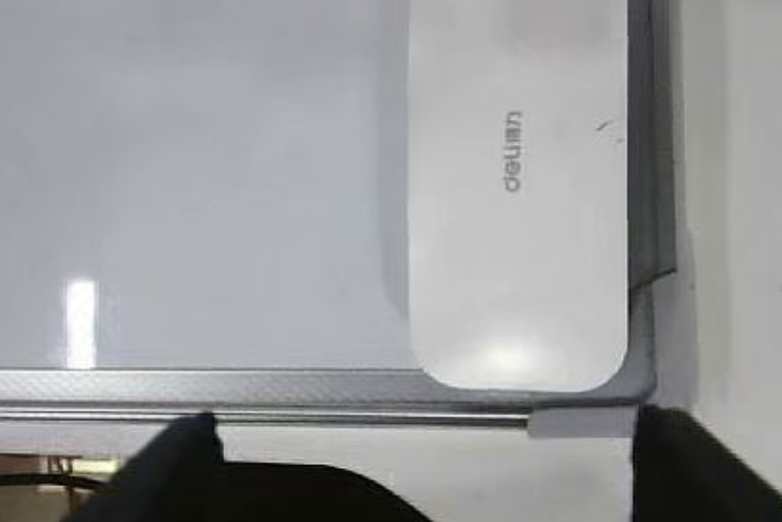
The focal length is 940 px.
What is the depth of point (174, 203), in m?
0.312
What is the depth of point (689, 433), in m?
0.109
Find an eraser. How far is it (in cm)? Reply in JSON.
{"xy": [519, 161], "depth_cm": 25.3}
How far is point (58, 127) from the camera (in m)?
0.322
